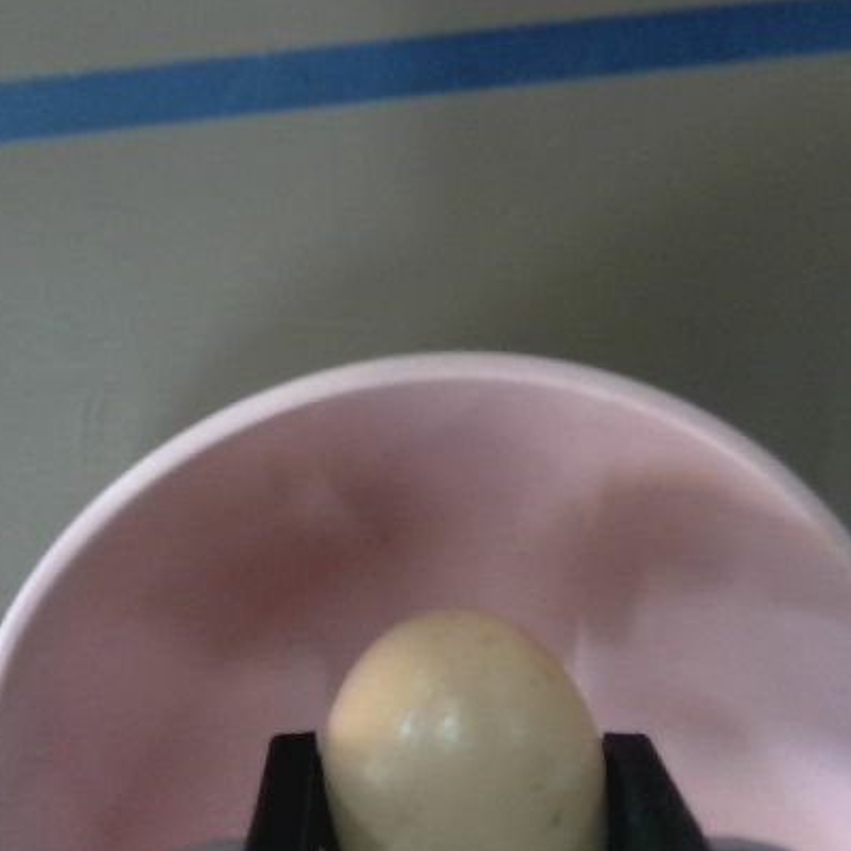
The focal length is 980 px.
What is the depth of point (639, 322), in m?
0.178
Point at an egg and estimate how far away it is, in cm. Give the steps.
Location: (458, 749)
Edges: (326, 778), (603, 778)
Span in pixels = 603 - 326 = 277 px
Actual span ≈ 3.8 cm
Distance from the camera = focal length · actual span / span in pixels = 980 · 3.8 / 277 = 13.4 cm
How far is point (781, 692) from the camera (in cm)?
15.5
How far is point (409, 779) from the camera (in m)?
0.131
